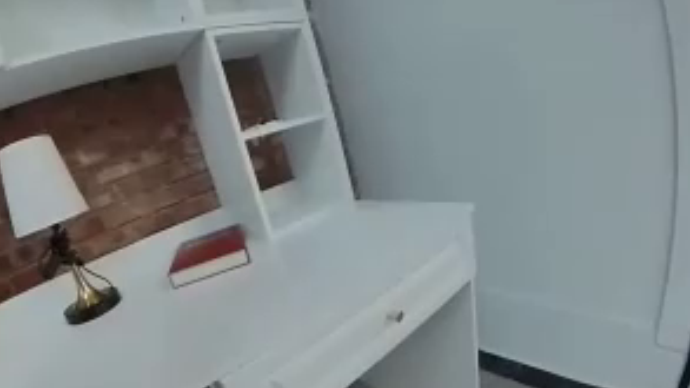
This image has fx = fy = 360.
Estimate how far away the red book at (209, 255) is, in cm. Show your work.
Actual span ≈ 16.9 cm
Edge pixels: (171, 268), (245, 243)
Span in pixels = √((245 - 171)² + (268 - 243)²) = 78 px
Distance = focal length · actual span / span in pixels = 360 · 16.9 / 78 = 78.0 cm
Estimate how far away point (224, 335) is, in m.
0.51
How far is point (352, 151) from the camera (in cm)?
134.5
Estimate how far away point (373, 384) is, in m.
1.28
